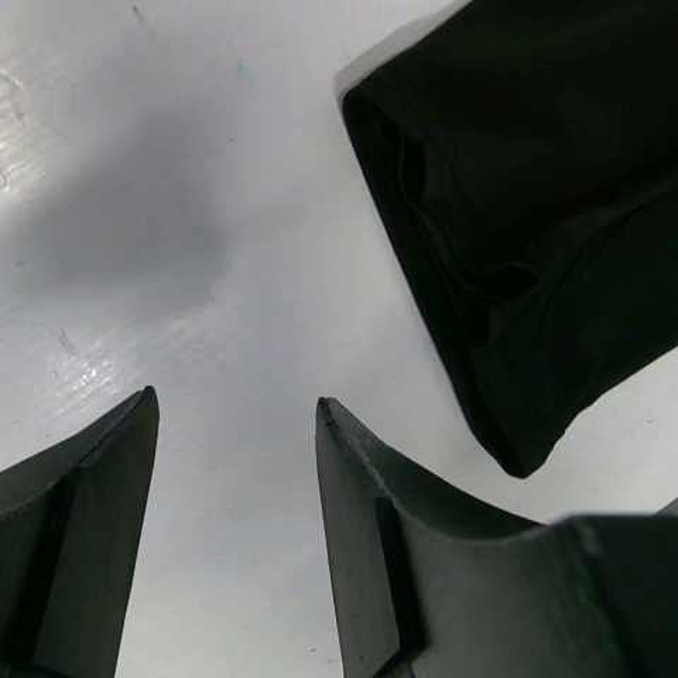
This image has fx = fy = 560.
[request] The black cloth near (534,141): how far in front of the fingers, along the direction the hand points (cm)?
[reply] 12.8 cm
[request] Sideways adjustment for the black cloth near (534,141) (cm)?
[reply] right 11.9 cm
